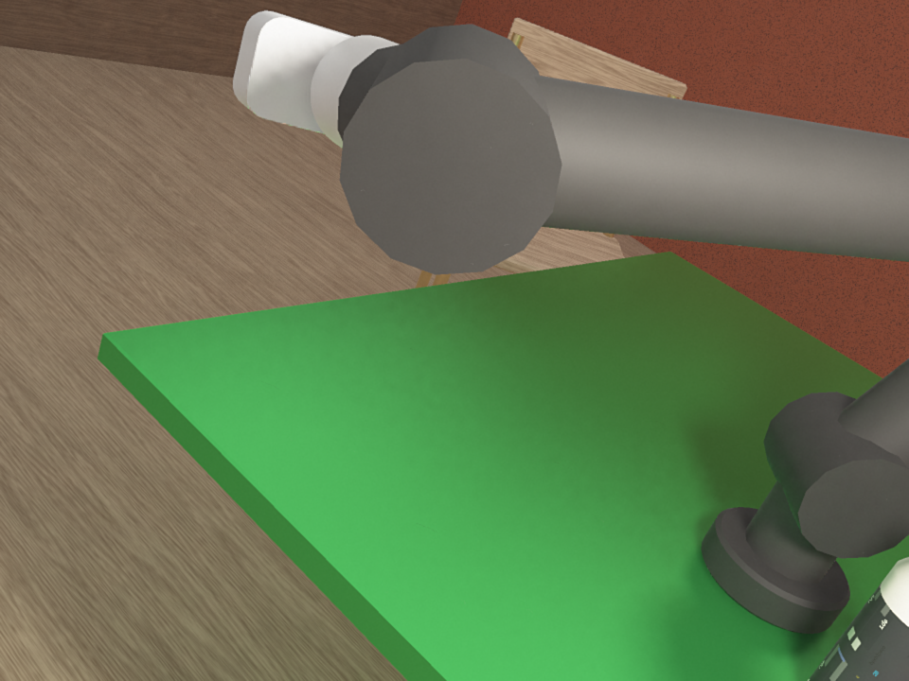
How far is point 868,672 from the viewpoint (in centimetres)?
64.8

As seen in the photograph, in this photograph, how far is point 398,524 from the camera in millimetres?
714

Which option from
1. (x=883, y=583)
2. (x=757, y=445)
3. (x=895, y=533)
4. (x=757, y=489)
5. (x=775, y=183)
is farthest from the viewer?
(x=757, y=445)

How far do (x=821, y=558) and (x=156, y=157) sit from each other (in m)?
2.565

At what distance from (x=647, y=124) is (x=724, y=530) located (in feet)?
1.551

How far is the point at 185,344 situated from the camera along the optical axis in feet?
2.704

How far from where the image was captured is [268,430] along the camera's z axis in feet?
2.487

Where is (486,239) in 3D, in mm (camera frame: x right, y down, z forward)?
(14, -45, 416)

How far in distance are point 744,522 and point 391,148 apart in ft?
1.902

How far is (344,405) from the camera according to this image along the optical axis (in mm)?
832

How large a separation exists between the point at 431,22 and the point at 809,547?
414.6 cm

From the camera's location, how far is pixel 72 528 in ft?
4.785

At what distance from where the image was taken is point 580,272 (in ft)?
4.512

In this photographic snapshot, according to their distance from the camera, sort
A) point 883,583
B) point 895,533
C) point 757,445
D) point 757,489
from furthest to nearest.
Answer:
point 757,445, point 757,489, point 895,533, point 883,583

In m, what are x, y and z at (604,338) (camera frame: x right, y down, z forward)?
(0.193, -0.003, 1.189)

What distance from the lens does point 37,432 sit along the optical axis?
5.310 ft

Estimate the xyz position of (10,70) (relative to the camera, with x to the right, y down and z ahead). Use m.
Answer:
(-1.480, -0.902, 3.085)

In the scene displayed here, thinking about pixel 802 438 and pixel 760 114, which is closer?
pixel 760 114

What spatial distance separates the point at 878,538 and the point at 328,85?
556 mm

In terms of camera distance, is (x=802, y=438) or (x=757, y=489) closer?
(x=802, y=438)

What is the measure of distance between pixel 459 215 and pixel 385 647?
0.347 metres

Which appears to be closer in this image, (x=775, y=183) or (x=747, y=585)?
(x=775, y=183)

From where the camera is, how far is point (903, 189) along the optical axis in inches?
20.50
